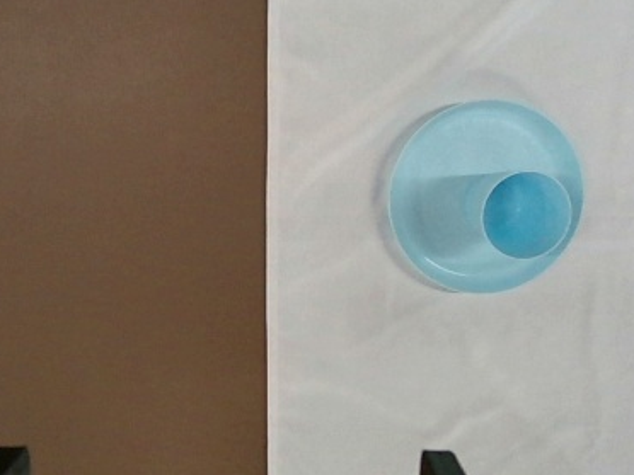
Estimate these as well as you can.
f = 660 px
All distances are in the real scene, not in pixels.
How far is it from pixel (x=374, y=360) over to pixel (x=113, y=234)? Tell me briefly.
Pixel (x=374, y=360) and pixel (x=113, y=234) are 0.289 m apart.
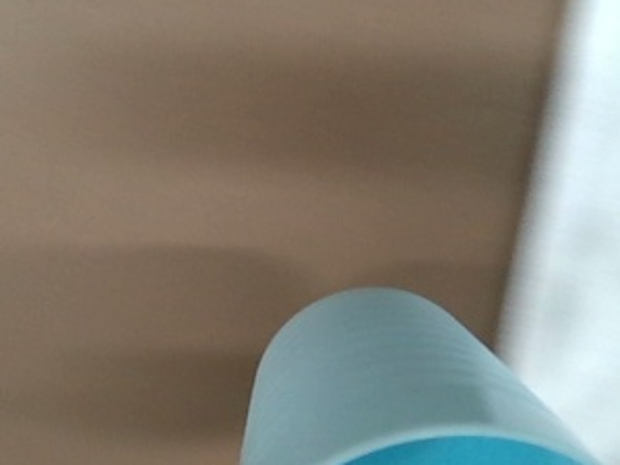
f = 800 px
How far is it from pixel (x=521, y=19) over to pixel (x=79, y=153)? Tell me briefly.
Pixel (x=521, y=19) and pixel (x=79, y=153) are 0.132 m apart.
